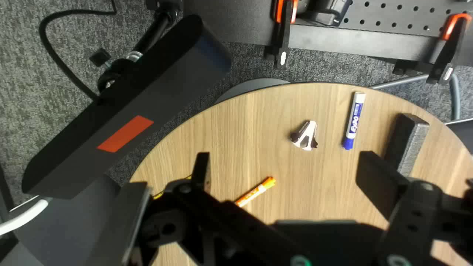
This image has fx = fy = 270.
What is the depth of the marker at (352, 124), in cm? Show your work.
Real size ≈ 11.9 cm
Edge pixels: (347, 150), (360, 92)
Apparent size = √((360 - 347)² + (150 - 92)²) = 59 px
Depth = focal length × real size / apparent size = 270 × 11.9 / 59 = 54.5 cm
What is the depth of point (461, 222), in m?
0.113
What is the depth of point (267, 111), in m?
0.536
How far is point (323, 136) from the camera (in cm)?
55.8
